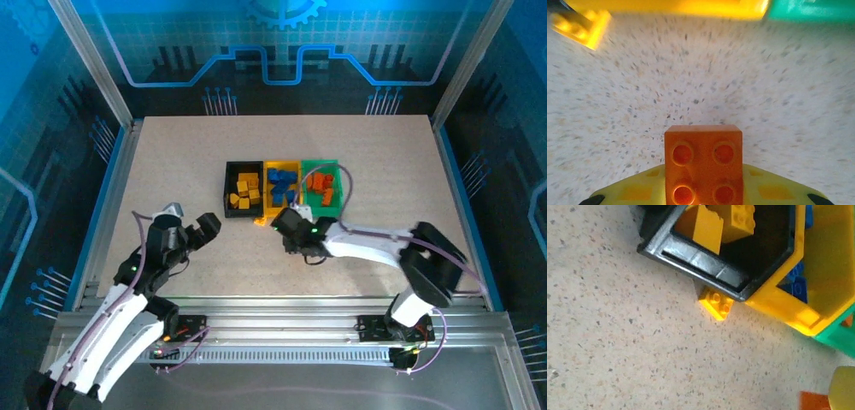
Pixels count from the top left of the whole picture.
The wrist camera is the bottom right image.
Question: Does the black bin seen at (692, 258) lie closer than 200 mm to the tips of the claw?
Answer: Yep.

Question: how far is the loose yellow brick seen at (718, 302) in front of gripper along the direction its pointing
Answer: 7.0 in.

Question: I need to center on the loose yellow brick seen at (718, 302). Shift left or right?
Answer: Right.

